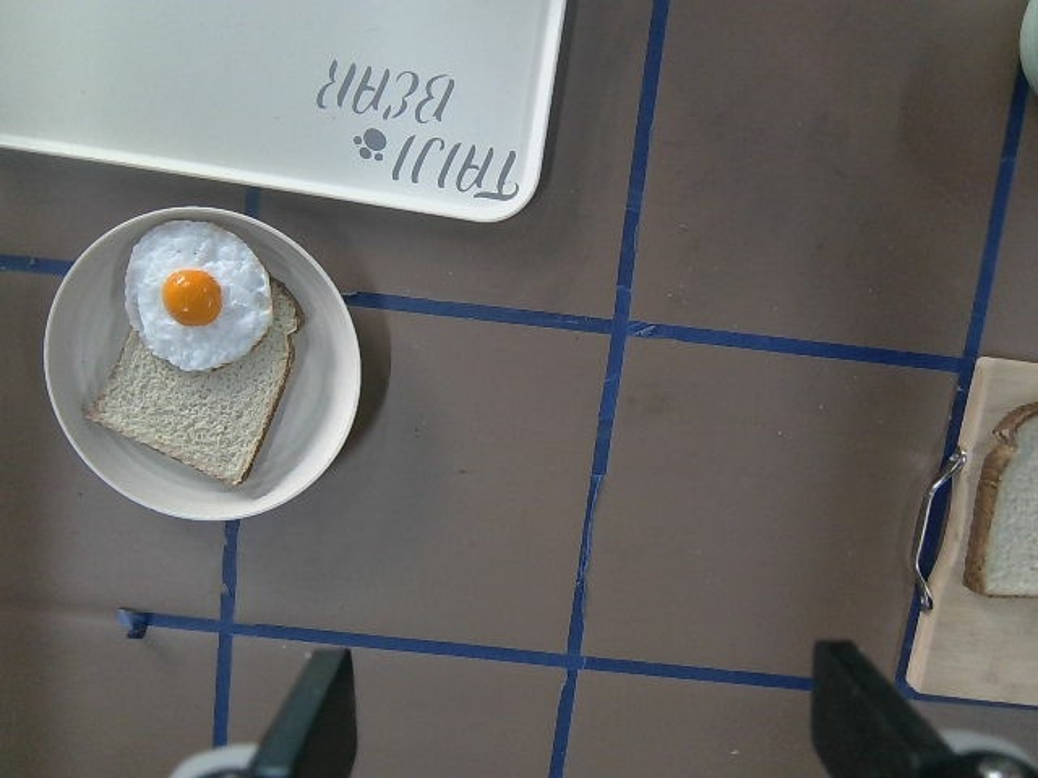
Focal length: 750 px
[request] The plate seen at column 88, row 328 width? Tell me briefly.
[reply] About 198 millimetres across.
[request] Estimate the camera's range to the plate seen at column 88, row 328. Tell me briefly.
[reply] Maybe 486 millimetres.
